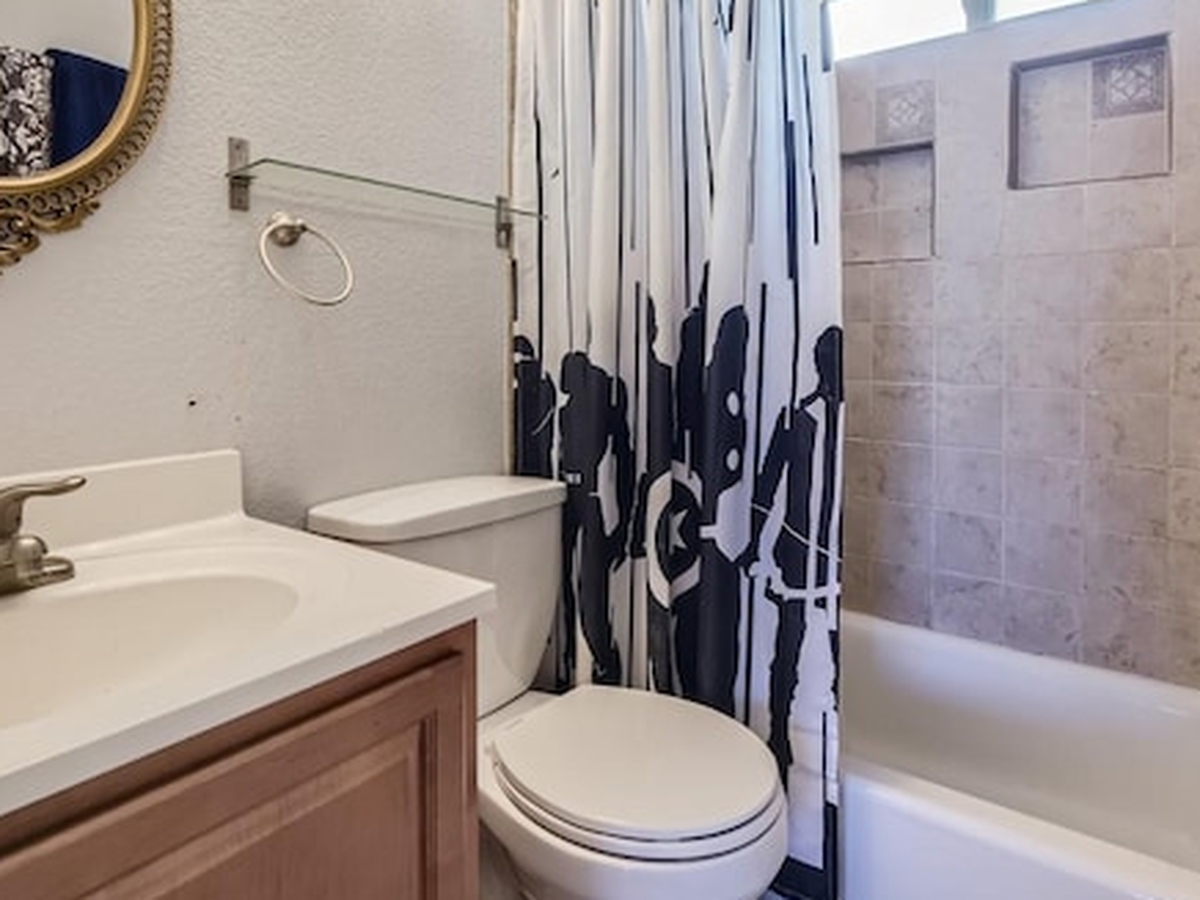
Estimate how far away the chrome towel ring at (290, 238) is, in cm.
122.0
